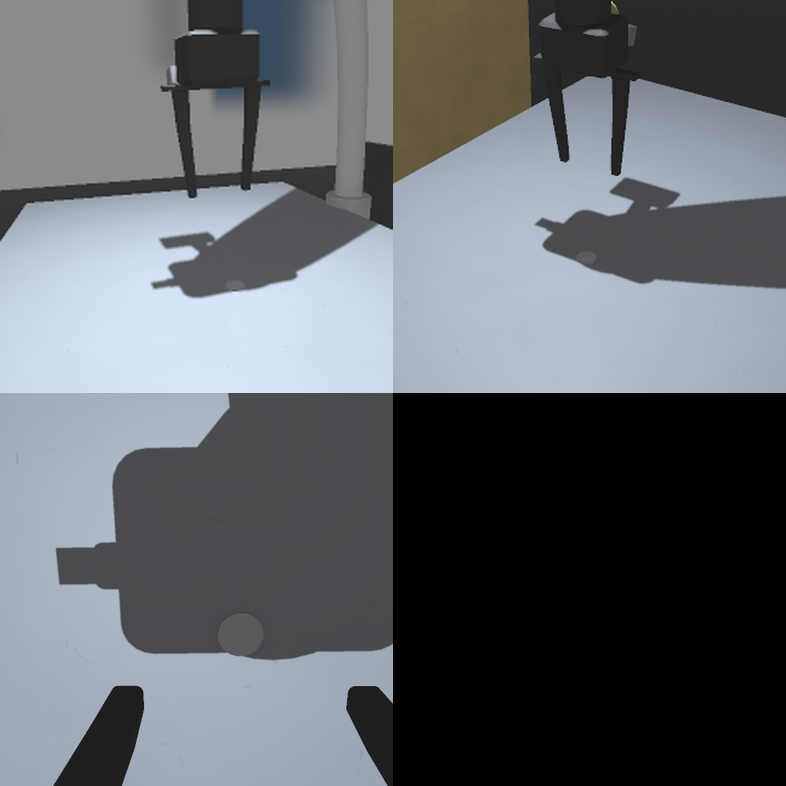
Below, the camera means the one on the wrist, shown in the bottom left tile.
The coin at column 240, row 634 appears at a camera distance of 10in.
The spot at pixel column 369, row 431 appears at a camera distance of 9in.
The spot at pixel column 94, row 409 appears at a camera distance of 9in.
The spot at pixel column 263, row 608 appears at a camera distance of 10in.
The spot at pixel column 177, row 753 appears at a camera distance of 11in.
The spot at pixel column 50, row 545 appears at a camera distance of 9in.
